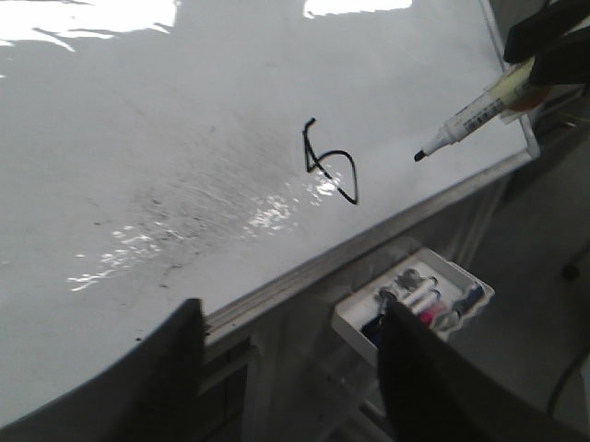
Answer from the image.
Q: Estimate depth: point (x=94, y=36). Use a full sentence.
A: Looking through the camera, point (x=94, y=36) is about 29.0 cm away.
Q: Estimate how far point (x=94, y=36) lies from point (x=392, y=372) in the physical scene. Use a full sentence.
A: A straight line from point (x=392, y=372) to point (x=94, y=36) would be 28.0 cm long.
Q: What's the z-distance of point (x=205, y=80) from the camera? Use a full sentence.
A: The z-distance from the camera to point (x=205, y=80) is 33.5 cm.
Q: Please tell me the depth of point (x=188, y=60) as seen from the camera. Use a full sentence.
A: In this image, the depth of point (x=188, y=60) is roughly 32.9 cm.
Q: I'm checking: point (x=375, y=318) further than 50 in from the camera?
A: no
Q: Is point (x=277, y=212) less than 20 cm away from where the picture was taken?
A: no
